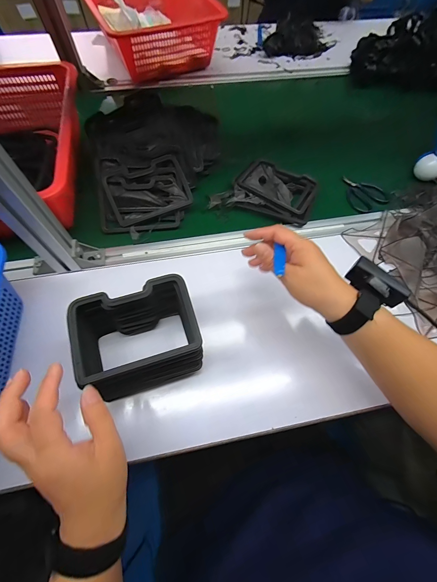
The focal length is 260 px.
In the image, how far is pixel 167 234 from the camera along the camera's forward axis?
503 millimetres

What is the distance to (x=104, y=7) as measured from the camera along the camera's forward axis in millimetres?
743

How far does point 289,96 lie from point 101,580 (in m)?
1.346

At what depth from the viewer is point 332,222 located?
52.3 centimetres

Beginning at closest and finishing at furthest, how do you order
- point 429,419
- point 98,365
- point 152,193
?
point 429,419 < point 98,365 < point 152,193

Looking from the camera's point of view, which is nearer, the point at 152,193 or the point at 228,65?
the point at 152,193

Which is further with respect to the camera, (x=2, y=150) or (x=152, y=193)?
(x=152, y=193)

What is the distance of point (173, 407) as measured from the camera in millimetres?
474

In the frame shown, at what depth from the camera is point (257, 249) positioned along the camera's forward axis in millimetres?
324

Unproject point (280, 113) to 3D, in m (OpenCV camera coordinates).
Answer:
(0.256, -0.738, 1.094)

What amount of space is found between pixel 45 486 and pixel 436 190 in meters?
0.748

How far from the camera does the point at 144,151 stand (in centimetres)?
50.0

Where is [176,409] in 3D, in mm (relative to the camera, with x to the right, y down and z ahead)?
(-75, 212, 473)

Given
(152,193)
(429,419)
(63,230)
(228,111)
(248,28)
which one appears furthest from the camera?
(228,111)

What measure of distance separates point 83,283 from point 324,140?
99.0cm

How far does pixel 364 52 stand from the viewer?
28.97 inches

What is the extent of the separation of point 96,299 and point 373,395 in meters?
0.410

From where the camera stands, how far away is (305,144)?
1.079 meters

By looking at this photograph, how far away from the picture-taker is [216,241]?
48.4 cm

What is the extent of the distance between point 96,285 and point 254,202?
344 millimetres

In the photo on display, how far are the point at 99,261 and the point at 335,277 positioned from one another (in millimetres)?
380

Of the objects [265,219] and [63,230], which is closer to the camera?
[63,230]

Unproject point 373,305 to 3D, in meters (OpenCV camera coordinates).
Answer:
(0.174, 0.017, 0.297)
